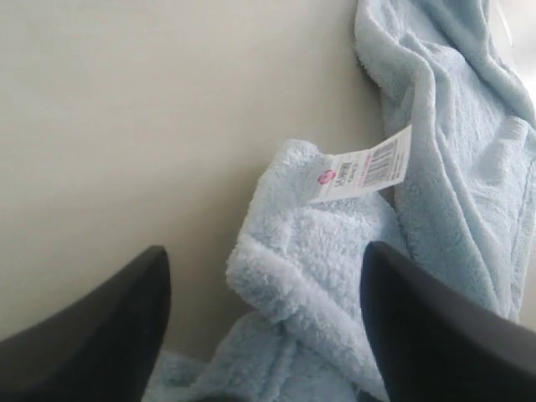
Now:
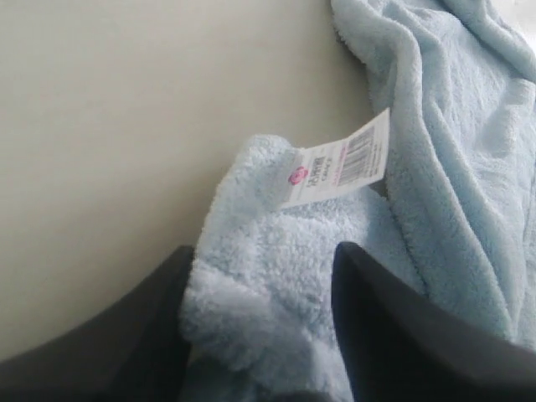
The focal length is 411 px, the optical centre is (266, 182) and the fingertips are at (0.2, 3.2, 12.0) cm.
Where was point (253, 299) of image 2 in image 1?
[289, 267]
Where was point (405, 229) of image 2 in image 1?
[411, 237]
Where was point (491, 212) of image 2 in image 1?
[485, 231]
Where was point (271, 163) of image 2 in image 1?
[304, 164]
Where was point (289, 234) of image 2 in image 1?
[317, 222]
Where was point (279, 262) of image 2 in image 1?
[310, 242]
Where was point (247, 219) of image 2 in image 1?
[284, 207]
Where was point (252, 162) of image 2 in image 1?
[289, 161]
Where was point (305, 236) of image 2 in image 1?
[331, 225]
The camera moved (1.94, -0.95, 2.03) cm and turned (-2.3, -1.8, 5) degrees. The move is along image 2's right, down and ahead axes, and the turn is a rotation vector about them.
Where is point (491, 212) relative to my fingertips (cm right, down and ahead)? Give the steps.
Same point in image 1: (485, 231)
Lens distortion: small
Without the rotation = (485, 231) rotated by (2.3, 1.8, -5) degrees = (504, 195)
Disparity in y = 195 - 212 = -17 px
Pixels from centre = 195 - 182 = 13 px
Depth = (focal length * move down - pixels from centre * move ahead) / disparity = (411 * (-0.95) - 13 * 2.03) / (-17) = (-390.45 - 26.39) / (-17) = -416.84 / (-17) = 24.5 cm
Right of the camera ≈ 13.2 cm
Down from the camera ≈ 1.7 cm
From the fingertips = (right, down, depth) - fingertips = (13.2, 1.7, 24.5) - (0.2, 3.2, 12.0) = (13.0, -1.5, 12.5) cm
Between the fingers? no
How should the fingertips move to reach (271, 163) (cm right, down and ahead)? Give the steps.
Same point in image 1: (304, 164)
Lens distortion: small
Without the rotation = (304, 164) rotated by (2.3, 1.8, -5) degrees = (315, 144)
Disparity in x = 315 - 271 = 44 px
Pixels from centre = 315 - 266 = 49 px
Depth = (focal length * move right - pixels from centre * move ahead) / disparity = (411 * 1.94 - 49 * 2.03) / 44 = (797.34 - 99.47) / 44 = 697.87 / 44 = 15.9 cm
Right of the camera = (x - centre x) * depth / focal length = (271 - 266) * 15.9 / 411 = 0.2 cm
Down from the camera = (y - centre y) * depth / focal length = (163 - 182) * 15.9 / 411 = -0.7 cm
From the fingertips = (right, down, depth) - fingertips = (0.2, -0.7, 15.9) - (0.2, 3.2, 12.0) = (0.0, -3.9, 3.9) cm
Between the fingers? no
